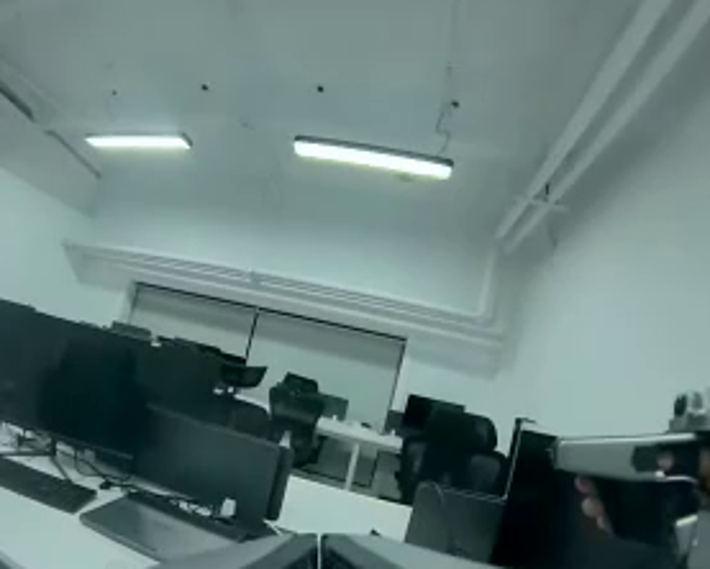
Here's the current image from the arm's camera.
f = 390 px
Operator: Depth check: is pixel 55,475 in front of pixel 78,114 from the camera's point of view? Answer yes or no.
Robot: yes
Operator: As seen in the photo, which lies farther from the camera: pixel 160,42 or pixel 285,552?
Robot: pixel 160,42
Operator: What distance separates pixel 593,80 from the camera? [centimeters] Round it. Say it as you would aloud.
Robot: one hundred seventy-one centimetres
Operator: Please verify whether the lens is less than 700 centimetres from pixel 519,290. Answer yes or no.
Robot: yes
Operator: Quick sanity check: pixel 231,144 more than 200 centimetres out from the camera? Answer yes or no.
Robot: yes
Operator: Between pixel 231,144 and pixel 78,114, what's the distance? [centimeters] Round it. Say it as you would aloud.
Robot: one hundred ninety-seven centimetres
